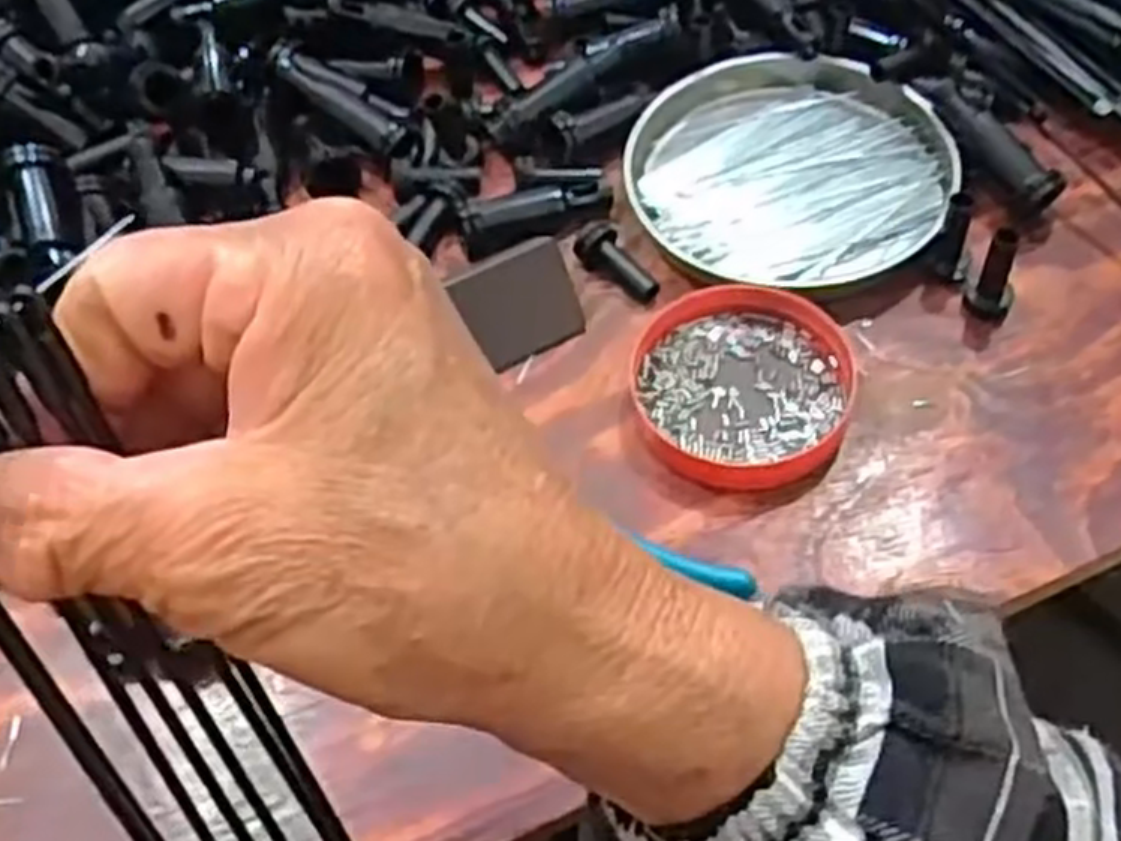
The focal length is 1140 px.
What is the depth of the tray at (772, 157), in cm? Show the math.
Edges: (622, 172), (961, 172)
Physical span: about 14.4 cm
Apparent span = 961 - 622 = 339 px
Depth = focal length * physical span / apparent span = 1140 * 14.4 / 339 = 48.4 cm
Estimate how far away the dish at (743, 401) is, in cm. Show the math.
Edges: (630, 388), (856, 388)
Physical span: about 8.3 cm
Apparent span = 856 - 630 = 226 px
Depth = focal length * physical span / apparent span = 1140 * 8.3 / 226 = 41.9 cm
